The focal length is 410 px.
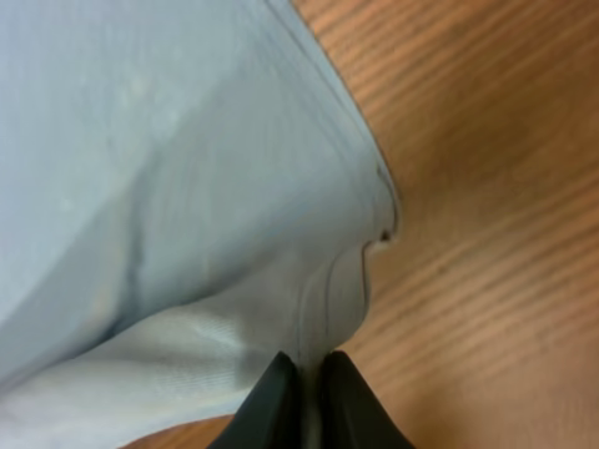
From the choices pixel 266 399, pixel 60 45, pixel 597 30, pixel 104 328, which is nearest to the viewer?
pixel 266 399

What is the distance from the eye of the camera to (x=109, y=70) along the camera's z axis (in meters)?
0.219

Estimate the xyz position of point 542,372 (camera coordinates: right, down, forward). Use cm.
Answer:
(14.1, 8.6, 22.9)

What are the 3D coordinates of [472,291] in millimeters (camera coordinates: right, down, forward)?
(96, 37, 222)

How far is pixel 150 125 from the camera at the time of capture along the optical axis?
0.225m

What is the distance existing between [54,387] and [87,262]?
0.351 feet

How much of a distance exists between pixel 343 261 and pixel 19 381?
0.873 feet

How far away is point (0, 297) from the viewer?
286 mm

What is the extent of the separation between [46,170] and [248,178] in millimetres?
126

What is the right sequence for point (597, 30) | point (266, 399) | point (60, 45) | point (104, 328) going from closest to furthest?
point (266, 399) → point (597, 30) → point (60, 45) → point (104, 328)

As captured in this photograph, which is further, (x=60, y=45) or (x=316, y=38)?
(x=60, y=45)

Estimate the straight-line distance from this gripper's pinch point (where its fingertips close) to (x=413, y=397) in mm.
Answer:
185

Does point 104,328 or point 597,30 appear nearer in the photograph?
point 597,30

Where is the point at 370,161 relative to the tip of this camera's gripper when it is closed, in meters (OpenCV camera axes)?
(0.034, -0.067, 0.114)

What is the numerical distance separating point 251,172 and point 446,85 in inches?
4.28

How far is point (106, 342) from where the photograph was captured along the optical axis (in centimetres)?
27.9

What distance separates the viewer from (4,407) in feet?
1.015

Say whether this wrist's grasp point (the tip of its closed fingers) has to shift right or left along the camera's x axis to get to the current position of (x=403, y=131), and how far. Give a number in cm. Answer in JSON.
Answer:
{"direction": "right", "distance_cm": 5.0}

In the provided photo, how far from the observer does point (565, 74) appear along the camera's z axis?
180 millimetres

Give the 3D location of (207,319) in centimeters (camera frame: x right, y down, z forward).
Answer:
(-5.7, 5.9, 25.3)

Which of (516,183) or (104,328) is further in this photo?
(104,328)

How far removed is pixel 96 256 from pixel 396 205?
0.188m

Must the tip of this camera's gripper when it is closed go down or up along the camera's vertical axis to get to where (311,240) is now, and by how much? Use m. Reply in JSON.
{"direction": "up", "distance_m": 0.026}

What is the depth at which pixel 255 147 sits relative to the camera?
0.218m

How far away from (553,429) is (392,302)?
5.04 inches

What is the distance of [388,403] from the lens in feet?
0.837

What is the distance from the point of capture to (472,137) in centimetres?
19.7
